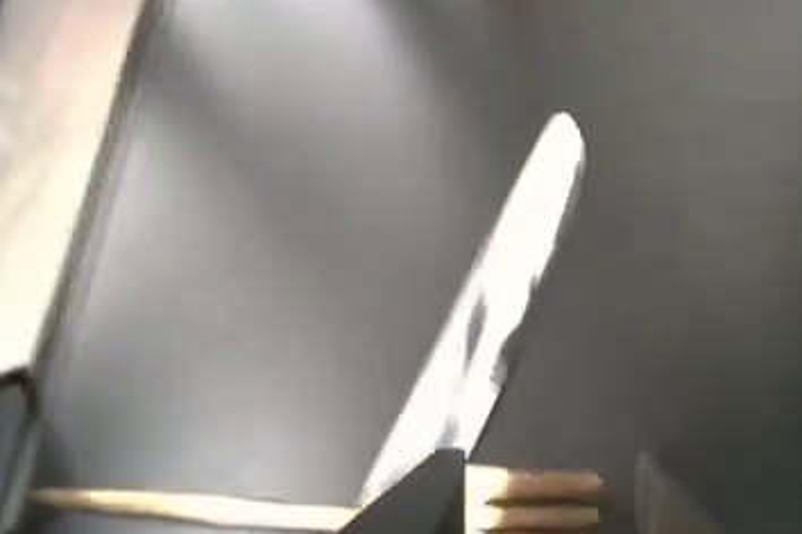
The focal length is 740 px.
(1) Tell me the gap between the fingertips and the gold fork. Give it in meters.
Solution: About 0.030 m
